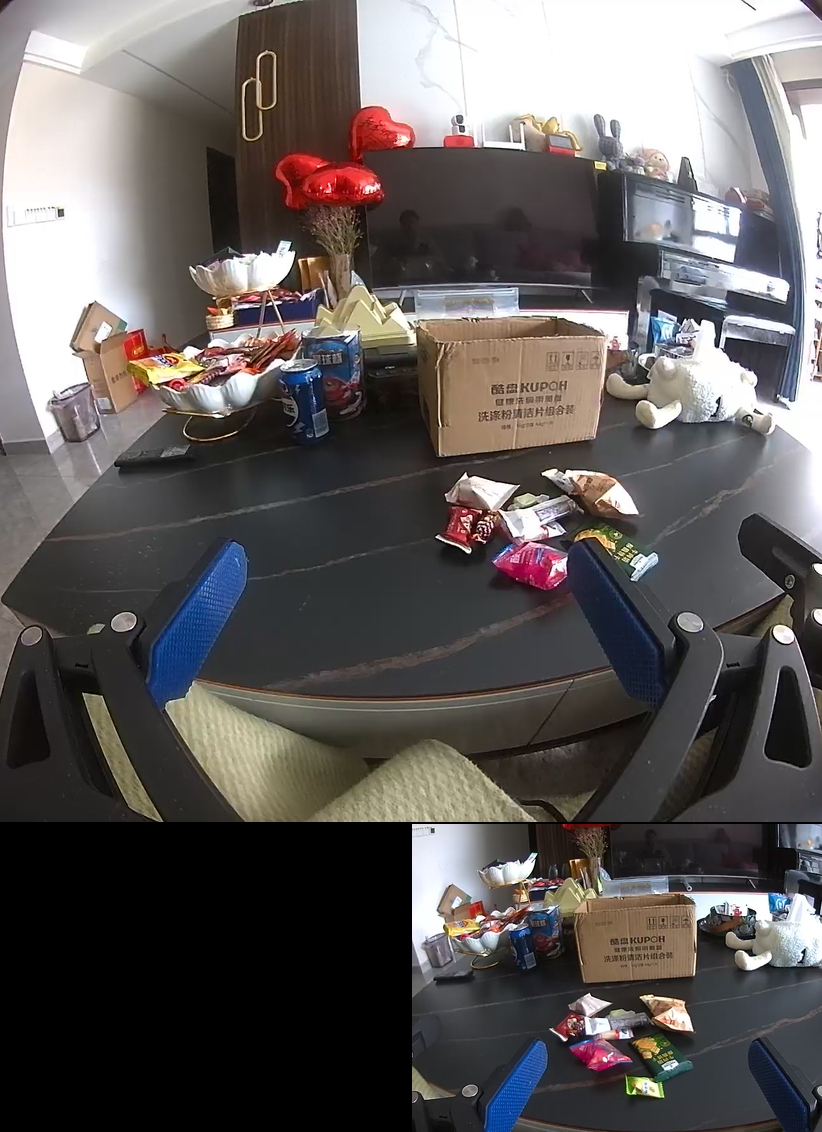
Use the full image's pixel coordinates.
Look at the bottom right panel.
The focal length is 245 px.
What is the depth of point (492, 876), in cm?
57.9
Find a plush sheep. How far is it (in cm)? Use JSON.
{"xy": [791, 944], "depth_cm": 49.3}
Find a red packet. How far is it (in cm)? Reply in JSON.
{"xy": [571, 1026], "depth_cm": 36.5}
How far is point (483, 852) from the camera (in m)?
2.316
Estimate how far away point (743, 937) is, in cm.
67.2
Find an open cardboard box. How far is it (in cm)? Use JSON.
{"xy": [638, 940], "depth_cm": 46.2}
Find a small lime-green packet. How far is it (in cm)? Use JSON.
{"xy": [644, 1087], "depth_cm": 26.3}
